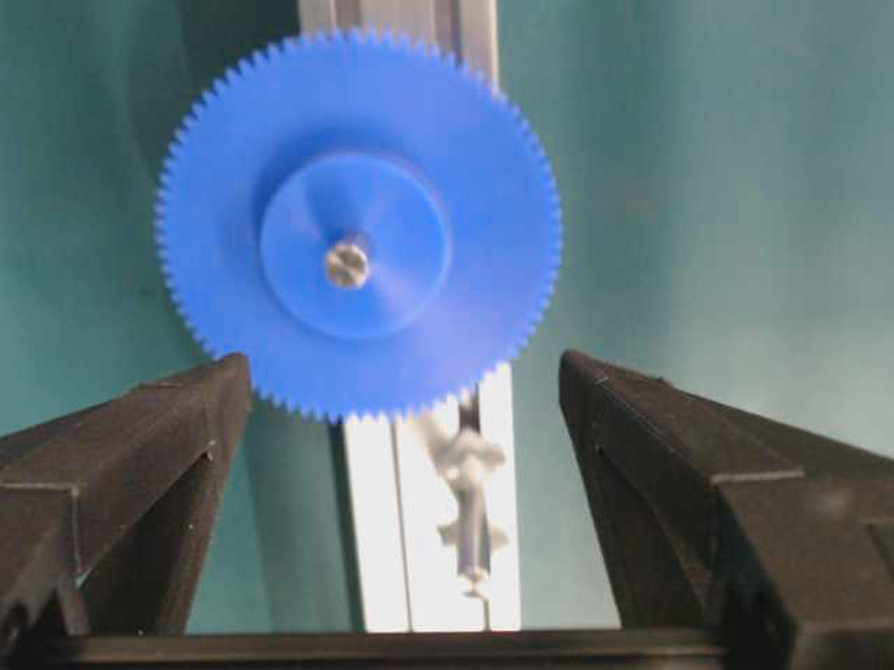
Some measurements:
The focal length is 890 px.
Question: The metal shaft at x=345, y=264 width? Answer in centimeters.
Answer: 1.1 cm

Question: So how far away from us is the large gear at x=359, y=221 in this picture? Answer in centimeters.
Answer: I'd estimate 24.8 cm.

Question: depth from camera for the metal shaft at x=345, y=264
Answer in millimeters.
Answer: It's 235 mm away.

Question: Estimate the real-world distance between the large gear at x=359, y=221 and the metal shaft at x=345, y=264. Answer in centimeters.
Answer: About 1.9 cm.

